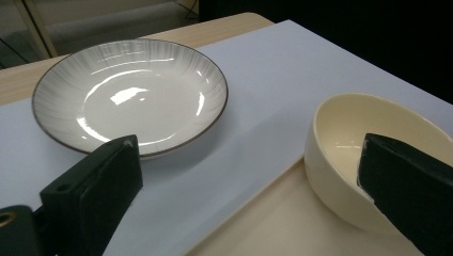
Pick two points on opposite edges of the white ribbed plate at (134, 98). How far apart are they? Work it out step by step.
Real size ≈ 17.3 cm
Opposite edges: (32, 98), (227, 98)
Apparent size = 227 - 32 = 195 px
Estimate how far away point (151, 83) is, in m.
0.27
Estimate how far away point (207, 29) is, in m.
0.43
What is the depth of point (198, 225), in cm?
17.9
